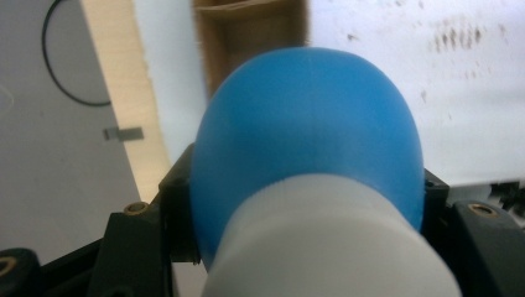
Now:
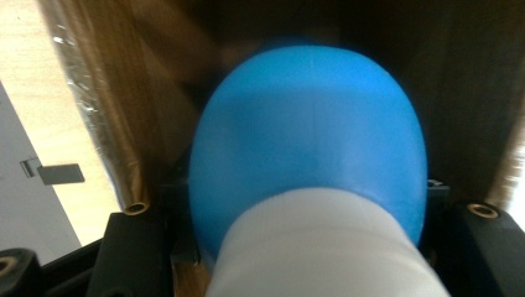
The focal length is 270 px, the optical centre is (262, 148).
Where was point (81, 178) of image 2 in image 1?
[142, 136]
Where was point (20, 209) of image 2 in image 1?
[49, 209]
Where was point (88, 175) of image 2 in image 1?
[146, 134]
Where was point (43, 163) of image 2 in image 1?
[120, 127]
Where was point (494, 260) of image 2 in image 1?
on the gripper
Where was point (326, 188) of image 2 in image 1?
moved
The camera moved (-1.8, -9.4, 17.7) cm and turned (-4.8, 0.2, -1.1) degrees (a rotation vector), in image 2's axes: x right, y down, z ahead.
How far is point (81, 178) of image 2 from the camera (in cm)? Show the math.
Match in image 1: (142, 136)
Lens distortion: small
Without the rotation = (142, 136) rotated by (4.8, -0.2, 1.1) degrees = (140, 111)
Parallax in y = 111 - 178 = -67 px
Pixels from centre = 111 - 148 = -37 px
Depth = (focal length * move down - pixels from centre * move ahead) / parallax = (270 * (-9.4) - (-37) * 17.7) / (-67) = (-2538 - (-654.9)) / (-67) = -1883.1 / (-67) = 28.1 cm
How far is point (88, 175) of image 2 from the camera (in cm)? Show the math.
Match in image 1: (146, 134)
Lens distortion: small
Without the rotation = (146, 134) rotated by (4.8, -0.2, 1.1) degrees = (144, 109)
Parallax in y = 109 - 175 = -66 px
Pixels from centre = 109 - 148 = -39 px
Depth = (focal length * move down - pixels from centre * move ahead) / parallax = (270 * (-9.4) - (-39) * 17.7) / (-66) = (-2538 - (-690.3)) / (-66) = -1847.7 / (-66) = 28.0 cm
